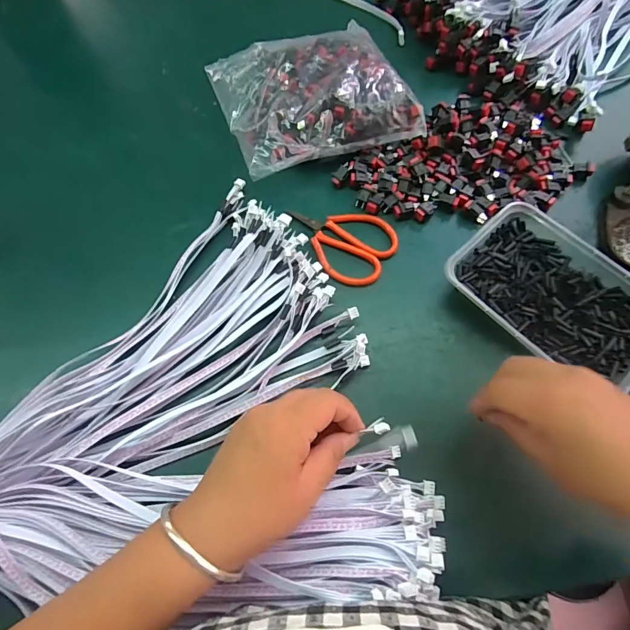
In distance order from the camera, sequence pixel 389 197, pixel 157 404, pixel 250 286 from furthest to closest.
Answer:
pixel 389 197 > pixel 250 286 > pixel 157 404

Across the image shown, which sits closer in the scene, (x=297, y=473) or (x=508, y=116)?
(x=297, y=473)

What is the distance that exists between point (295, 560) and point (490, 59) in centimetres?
52.7

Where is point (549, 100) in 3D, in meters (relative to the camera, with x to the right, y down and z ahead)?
(0.255, -0.232, 0.439)

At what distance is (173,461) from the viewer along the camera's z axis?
32.3 centimetres

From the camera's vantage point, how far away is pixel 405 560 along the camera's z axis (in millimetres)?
254

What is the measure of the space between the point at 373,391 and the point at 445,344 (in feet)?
0.252

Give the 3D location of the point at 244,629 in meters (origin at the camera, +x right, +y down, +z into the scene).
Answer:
(-0.034, 0.152, 0.196)

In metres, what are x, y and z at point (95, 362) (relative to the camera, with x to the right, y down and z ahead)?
(-0.185, 0.040, 0.342)

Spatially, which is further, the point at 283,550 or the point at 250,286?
the point at 250,286

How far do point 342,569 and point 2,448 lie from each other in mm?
260

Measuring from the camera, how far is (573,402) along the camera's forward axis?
223 mm

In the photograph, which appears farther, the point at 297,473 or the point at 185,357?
the point at 185,357

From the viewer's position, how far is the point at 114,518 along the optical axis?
29.3 centimetres

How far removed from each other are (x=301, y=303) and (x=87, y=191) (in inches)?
10.77

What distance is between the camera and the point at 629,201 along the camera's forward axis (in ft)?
1.262

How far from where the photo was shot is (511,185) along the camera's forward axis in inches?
16.00

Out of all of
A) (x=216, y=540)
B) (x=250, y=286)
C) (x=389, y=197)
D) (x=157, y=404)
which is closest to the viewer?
(x=216, y=540)

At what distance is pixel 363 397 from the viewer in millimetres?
341

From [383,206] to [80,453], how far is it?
0.343m

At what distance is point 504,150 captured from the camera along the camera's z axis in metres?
0.410

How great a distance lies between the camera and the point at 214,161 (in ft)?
1.486

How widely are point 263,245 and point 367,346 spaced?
0.433 ft
